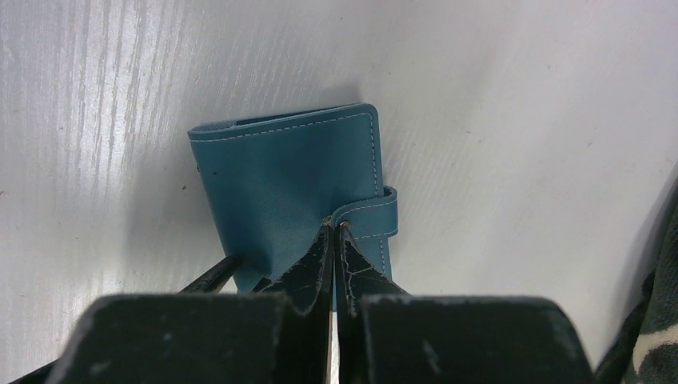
Between the surface at (496, 24) and the surface at (538, 286), the nearer to the camera turns out to be the surface at (496, 24).
Between the surface at (404, 184) and the surface at (448, 268), the nearer to the camera turns out to be the surface at (404, 184).
Between the surface at (290, 242) and the surface at (644, 150), the nearer to the camera turns out to be the surface at (290, 242).
From where the picture was taken, the surface at (596, 73) is about 171 mm away.
The distance of the surface at (448, 268) from the surface at (644, 150) is about 132 mm.
The direct distance between the surface at (404, 184) and the surface at (290, 242) works out to 65 mm.
